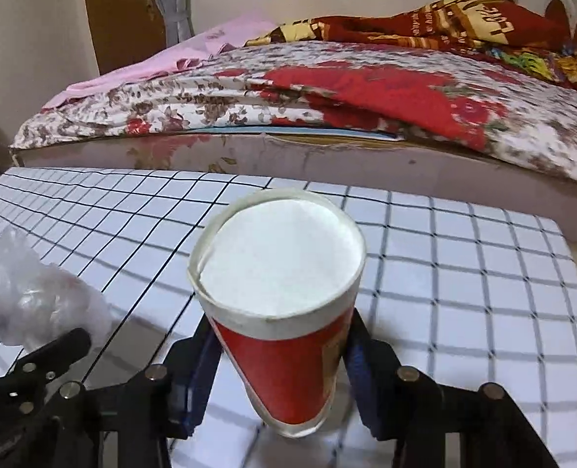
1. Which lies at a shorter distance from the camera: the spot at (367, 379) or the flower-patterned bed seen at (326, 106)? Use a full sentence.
Weighing the spot at (367, 379) against the flower-patterned bed seen at (326, 106) for camera distance, the nearer is the spot at (367, 379).
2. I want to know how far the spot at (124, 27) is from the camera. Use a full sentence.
From where the picture was taken, the spot at (124, 27) is about 159.0 centimeters away.
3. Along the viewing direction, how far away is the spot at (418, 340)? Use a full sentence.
Measured from the camera, the spot at (418, 340) is 17.7 centimeters away.
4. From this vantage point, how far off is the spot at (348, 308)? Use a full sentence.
The camera sees the spot at (348, 308) at a depth of 8.6 centimeters.
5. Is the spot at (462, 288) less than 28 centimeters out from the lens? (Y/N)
Y.
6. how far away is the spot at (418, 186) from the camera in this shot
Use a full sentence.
The spot at (418, 186) lies at roughly 34.3 centimeters from the camera.
